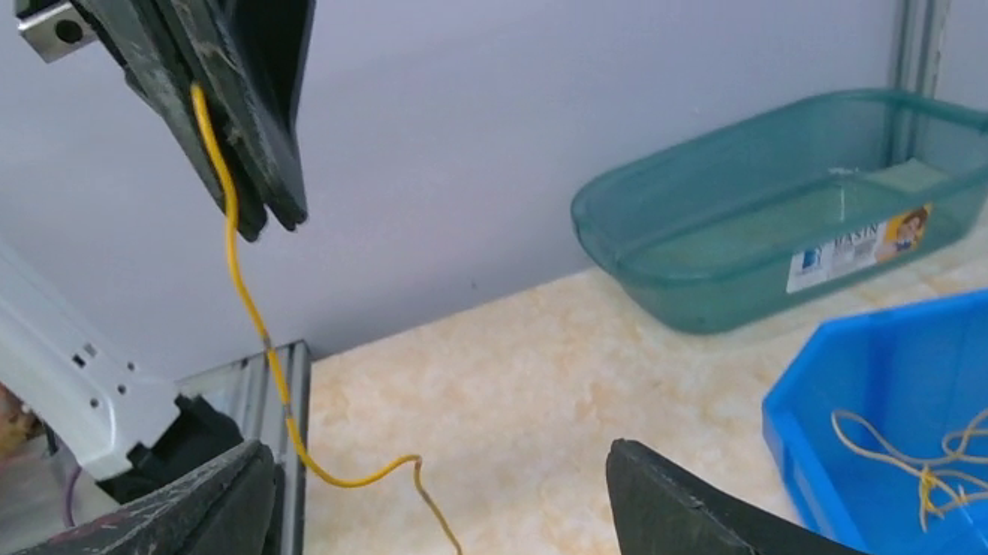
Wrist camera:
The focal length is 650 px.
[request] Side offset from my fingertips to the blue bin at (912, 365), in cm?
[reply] 27.8 centimetres right, roughly.
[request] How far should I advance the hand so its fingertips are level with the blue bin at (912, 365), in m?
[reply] 0.169 metres more.
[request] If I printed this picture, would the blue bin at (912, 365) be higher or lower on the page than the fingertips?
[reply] In the picture, the blue bin at (912, 365) appears higher than the fingertips.
